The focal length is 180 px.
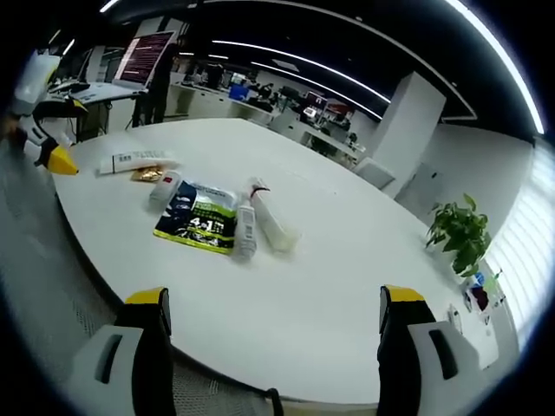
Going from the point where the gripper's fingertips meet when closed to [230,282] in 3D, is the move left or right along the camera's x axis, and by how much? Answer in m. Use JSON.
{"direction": "left", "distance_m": 0.066}

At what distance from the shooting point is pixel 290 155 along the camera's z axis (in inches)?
31.11

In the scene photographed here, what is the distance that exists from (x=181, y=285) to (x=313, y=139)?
3361mm

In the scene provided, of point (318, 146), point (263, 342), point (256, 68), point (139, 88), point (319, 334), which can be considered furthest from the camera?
point (256, 68)

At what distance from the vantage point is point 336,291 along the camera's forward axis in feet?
0.85

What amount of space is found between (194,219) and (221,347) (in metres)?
0.19

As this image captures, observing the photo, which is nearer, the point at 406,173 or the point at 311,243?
the point at 311,243

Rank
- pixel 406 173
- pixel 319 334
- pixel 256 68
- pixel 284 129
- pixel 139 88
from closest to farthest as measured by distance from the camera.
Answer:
pixel 319 334 < pixel 139 88 < pixel 284 129 < pixel 406 173 < pixel 256 68

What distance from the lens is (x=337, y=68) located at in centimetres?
347.1

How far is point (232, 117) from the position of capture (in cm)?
260.1

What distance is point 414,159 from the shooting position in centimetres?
219.1

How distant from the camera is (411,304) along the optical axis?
6.7 cm

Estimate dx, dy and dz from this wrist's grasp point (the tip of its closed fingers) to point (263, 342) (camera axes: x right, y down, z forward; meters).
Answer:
(-0.024, 0.090, 0.031)

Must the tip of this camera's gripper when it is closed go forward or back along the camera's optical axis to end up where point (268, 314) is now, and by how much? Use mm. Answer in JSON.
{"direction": "forward", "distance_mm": 63}

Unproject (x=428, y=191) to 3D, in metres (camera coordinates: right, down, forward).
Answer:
(2.648, -0.282, 2.315)

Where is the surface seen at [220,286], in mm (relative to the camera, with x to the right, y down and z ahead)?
(-65, 93, 199)

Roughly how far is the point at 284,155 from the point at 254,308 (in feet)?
2.16

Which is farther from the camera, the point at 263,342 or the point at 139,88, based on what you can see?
the point at 139,88

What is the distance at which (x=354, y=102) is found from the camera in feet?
14.85

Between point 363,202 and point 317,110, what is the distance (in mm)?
4768

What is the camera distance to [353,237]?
418 millimetres

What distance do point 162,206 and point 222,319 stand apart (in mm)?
198

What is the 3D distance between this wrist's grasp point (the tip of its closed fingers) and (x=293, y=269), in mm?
145

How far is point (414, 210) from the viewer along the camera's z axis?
2559 millimetres

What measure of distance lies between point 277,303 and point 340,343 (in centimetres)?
10.4

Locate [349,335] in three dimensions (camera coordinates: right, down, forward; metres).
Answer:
(0.105, 0.178, 0.194)

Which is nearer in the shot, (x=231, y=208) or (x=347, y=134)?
(x=231, y=208)
